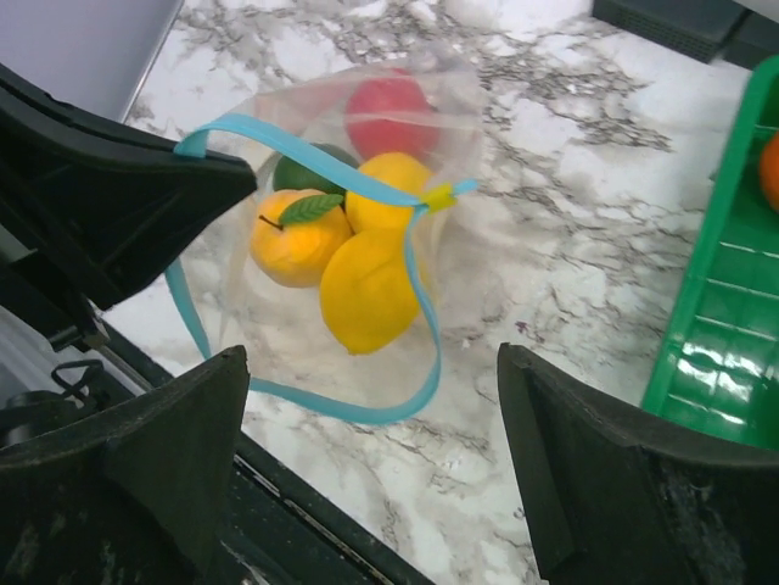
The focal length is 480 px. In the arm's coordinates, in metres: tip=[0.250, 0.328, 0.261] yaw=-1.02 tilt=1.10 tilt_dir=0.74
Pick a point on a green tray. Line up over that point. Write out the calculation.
Green tray: pixel (715, 377)
Going straight down, the gripper lands at: (496, 376)
Error right in the image ~ 0.148 m
Error up in the image ~ -0.004 m
Image right, in the arm's axes = (cos(yaw), sin(yaw)) = (cos(-1.02), sin(-1.02)) = (0.523, -0.852)
Image up, in the arm's axes = (-sin(yaw), cos(yaw)) = (0.852, 0.523)
Move = error right * image right + error up * image up = 0.148 * (0.523, -0.852) + (-0.004) * (0.852, 0.523) = (0.074, -0.128) m
Target = tip + move = (0.250, 0.328) + (0.074, -0.128) = (0.324, 0.200) m
Distance to move = sqrt(0.074**2 + (-0.128)**2) = 0.148 m
Lined up before the move (within 0.02 m)? 0.148 >= 0.02, so no
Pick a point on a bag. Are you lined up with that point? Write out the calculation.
Bag: pixel (312, 274)
Going straight down, the gripper lands at: (496, 376)
Error right in the image ~ -0.106 m
Error up in the image ~ 0.069 m
Image right, in the arm's axes = (cos(yaw), sin(yaw)) = (cos(-1.02), sin(-1.02)) = (0.523, -0.852)
Image up, in the arm's axes = (-sin(yaw), cos(yaw)) = (0.852, 0.523)
Move = error right * image right + error up * image up = -0.106 * (0.523, -0.852) + 0.069 * (0.852, 0.523) = (0.003, 0.126) m
Target = tip + move = (0.250, 0.328) + (0.003, 0.126) = (0.253, 0.454) m
Distance to move = sqrt(0.003**2 + 0.126**2) = 0.126 m
Lined up (within 0.02 m)? 0.126 >= 0.02, so no
